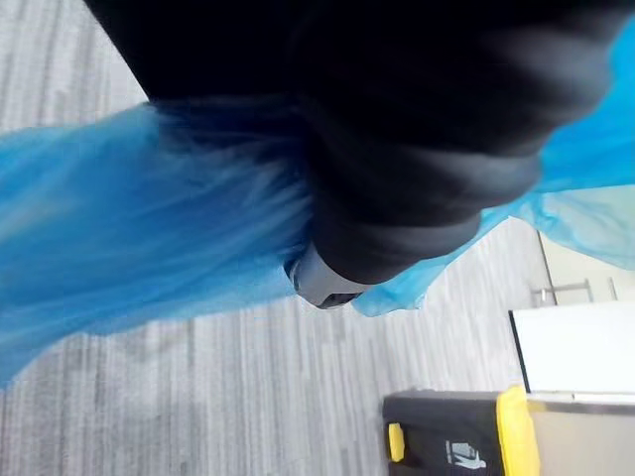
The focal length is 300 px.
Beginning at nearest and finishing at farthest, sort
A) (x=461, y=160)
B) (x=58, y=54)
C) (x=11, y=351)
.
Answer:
(x=461, y=160) < (x=11, y=351) < (x=58, y=54)

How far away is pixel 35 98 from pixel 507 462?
1516 mm

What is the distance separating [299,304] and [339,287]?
2.723 ft

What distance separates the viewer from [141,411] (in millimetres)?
578

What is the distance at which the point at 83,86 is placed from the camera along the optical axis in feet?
2.056

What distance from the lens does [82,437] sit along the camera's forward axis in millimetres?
510

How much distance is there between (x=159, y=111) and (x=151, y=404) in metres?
0.687

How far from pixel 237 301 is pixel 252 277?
3.0 centimetres

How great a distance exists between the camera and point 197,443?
63.7cm

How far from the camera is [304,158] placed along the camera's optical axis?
0.080 metres

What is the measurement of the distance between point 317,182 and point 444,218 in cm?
3.3

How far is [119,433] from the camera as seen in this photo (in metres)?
0.547

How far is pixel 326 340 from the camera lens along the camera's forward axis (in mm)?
984

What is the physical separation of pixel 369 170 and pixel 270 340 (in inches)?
32.14

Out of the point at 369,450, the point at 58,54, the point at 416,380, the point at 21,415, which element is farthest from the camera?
the point at 416,380

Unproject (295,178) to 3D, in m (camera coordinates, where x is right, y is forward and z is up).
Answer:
(-0.009, 0.091, 0.022)

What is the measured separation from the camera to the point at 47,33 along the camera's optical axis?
0.593 meters

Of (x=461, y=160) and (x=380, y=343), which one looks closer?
(x=461, y=160)

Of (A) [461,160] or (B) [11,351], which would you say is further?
(B) [11,351]

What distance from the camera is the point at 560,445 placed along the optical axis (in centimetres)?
111.9

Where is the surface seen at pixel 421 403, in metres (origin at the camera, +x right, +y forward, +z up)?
(0.378, 1.168, -0.606)

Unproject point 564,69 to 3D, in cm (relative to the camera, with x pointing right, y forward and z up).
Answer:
(3.8, 4.7, 2.8)

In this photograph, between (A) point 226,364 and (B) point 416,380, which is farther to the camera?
(B) point 416,380
